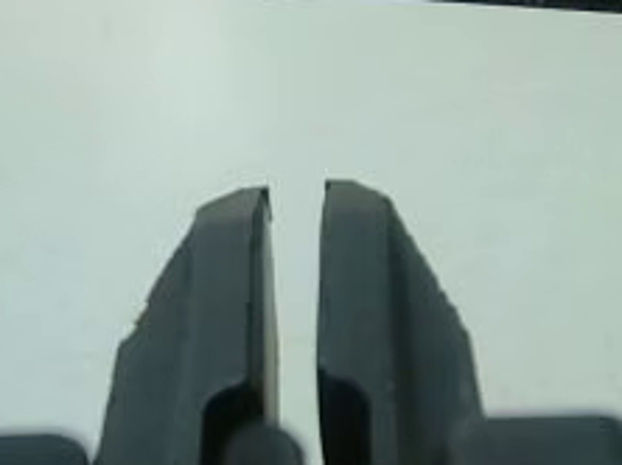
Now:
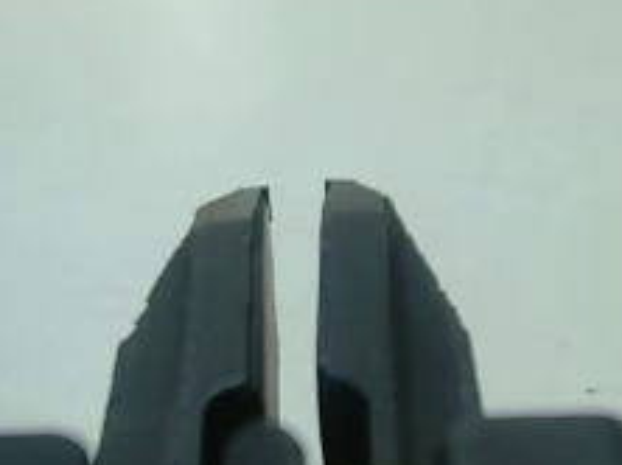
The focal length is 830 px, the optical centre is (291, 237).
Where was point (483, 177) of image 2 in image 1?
[435, 231]
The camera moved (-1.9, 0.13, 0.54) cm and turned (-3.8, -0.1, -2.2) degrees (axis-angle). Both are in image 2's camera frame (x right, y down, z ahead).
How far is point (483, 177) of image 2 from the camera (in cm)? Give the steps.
Same point in image 1: (435, 231)
Lens distortion: small
Corrected for the turn = (435, 231) rotated by (3.8, 0.1, 2.2) degrees = (438, 181)
Shift in x = 438 − 483 = -45 px
Pixels from centre = 438 − 291 = 147 px
Depth = (focal length × move right − pixels from centre × move ahead) ÷ shift = (830 × (-1.9) − 147 × 0.54) ÷ (-45) = (-1577 − 79.38) ÷ (-45) = -1656.38 ÷ (-45) = 36.8 cm
